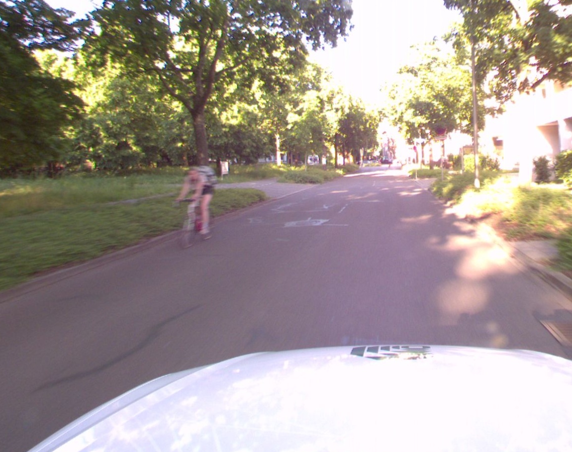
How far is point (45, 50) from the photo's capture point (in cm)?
1819

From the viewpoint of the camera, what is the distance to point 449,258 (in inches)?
293

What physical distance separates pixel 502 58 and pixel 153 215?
10860 millimetres

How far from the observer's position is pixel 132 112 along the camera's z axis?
4213cm

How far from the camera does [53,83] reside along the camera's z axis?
17.0 m

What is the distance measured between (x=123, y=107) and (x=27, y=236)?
3194 cm

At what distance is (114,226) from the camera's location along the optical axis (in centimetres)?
1088

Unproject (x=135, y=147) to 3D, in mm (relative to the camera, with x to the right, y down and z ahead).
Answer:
(-10516, -5882, 38156)

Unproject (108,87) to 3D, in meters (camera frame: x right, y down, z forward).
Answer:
(-12.64, -10.32, 38.40)

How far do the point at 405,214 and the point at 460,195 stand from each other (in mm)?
1968

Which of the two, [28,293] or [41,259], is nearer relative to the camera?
[28,293]

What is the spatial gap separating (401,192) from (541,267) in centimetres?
1630

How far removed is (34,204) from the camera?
1741 cm

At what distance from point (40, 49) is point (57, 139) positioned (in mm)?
3050

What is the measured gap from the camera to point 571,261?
231 inches

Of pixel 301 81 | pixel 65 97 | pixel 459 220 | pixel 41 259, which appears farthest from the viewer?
pixel 301 81

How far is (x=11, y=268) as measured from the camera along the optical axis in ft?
25.6

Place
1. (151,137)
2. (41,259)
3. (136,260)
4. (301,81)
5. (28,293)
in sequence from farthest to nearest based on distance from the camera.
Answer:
(301,81)
(151,137)
(136,260)
(41,259)
(28,293)

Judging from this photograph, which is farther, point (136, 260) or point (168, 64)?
point (168, 64)

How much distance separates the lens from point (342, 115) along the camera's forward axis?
161 ft

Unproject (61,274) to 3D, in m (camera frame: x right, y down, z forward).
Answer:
(-3.25, 0.65, 8.40)

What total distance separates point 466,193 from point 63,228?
992cm

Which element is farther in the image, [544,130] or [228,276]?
[544,130]
